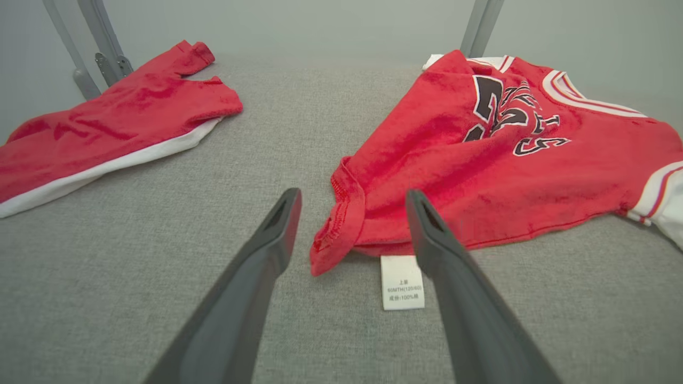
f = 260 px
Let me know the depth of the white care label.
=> Approximately 16.3cm.
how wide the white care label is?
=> Best guess: 2.5cm.
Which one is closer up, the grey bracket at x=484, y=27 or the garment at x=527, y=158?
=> Closer: the garment
